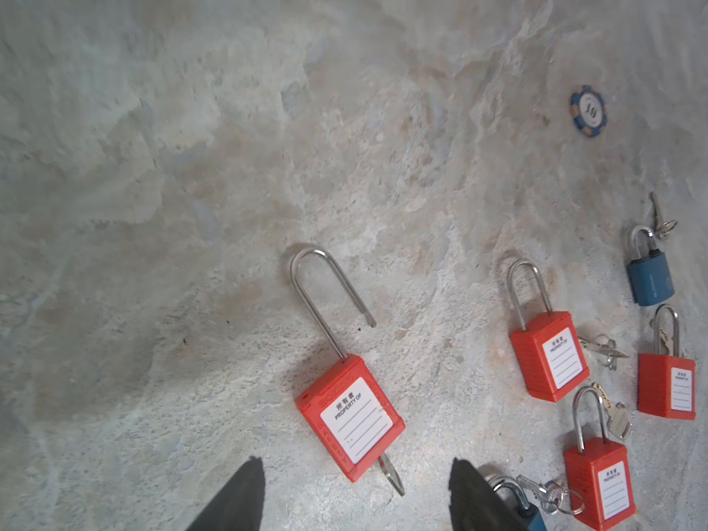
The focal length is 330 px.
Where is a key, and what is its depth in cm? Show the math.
Location: (391, 476)
Endpoints: (380, 456), (403, 495)
Apparent span = sqrt((403 - 380)^2 + (495 - 456)^2) = 45 px
Actual span ≈ 2.2 cm
Depth = focal length * actual span / apparent span = 330 * 2.2 / 45 = 16.1 cm
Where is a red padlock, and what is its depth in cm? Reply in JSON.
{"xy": [350, 423], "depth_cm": 16.3}
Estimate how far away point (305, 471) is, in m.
0.174
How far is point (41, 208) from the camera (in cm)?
14.3
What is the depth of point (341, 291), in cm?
18.8
